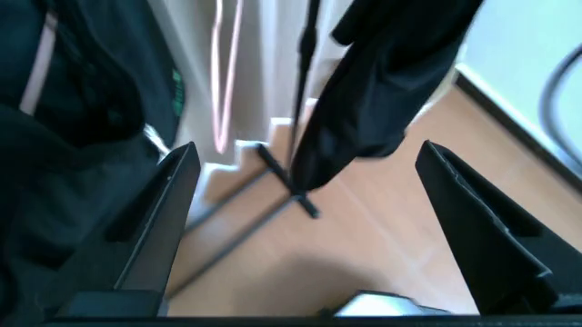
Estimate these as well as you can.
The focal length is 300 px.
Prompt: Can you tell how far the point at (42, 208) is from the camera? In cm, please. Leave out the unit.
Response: 22.7

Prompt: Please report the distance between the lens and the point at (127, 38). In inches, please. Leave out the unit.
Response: 17.3

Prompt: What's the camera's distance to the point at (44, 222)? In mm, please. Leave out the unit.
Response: 232

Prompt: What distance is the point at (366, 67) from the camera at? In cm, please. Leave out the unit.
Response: 39.4

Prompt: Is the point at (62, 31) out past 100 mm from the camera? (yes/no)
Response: Yes.

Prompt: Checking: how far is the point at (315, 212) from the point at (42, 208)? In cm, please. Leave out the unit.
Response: 104.7

